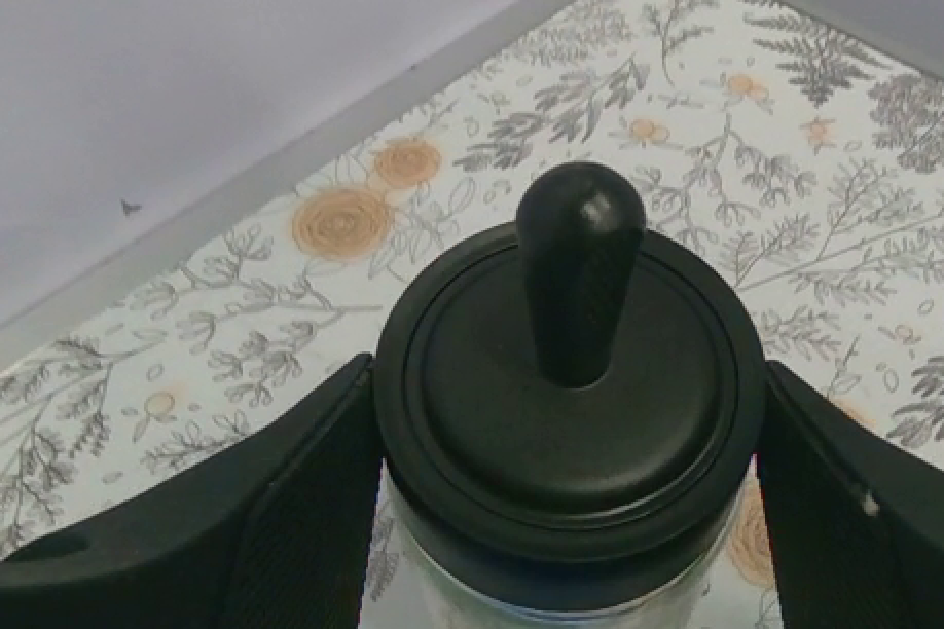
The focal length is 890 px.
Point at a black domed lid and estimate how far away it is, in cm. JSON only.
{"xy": [576, 356], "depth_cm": 12.4}
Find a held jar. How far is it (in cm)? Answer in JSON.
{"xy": [572, 461], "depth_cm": 12.4}
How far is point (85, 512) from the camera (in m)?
0.273
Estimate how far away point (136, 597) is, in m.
0.062
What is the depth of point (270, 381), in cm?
30.6
